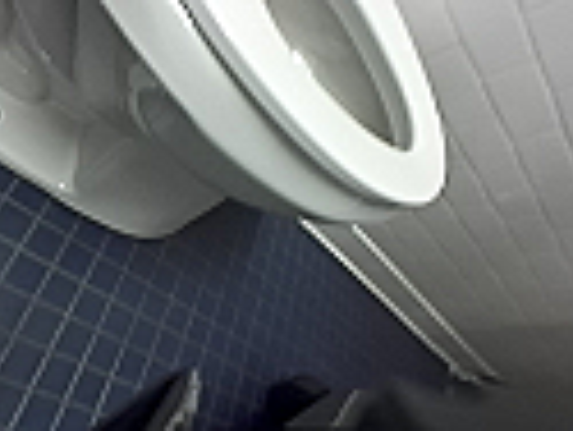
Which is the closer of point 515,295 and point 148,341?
point 148,341

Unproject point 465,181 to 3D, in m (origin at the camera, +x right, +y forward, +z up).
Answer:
(0.356, 0.858, 0.068)

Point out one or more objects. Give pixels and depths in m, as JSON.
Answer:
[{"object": "blue floor tiles", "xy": [11, 295], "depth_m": 0.497}]

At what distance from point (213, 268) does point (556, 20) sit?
65.5 cm

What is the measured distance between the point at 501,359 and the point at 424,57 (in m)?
1.108

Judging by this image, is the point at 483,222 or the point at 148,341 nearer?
the point at 148,341

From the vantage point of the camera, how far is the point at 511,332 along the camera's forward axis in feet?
4.085

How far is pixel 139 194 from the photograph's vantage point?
562 millimetres

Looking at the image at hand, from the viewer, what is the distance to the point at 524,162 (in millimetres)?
801

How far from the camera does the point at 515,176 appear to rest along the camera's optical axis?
82.8cm

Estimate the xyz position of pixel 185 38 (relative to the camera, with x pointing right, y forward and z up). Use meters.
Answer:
(-0.070, 0.281, 0.121)

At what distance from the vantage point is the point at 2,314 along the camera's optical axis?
1.591 feet

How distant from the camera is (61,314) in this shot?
53.8 centimetres

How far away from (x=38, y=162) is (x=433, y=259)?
0.897m

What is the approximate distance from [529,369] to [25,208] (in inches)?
59.43

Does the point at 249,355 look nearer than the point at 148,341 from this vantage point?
No

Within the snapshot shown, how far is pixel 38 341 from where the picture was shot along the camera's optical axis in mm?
508

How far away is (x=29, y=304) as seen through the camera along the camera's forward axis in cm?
51.1
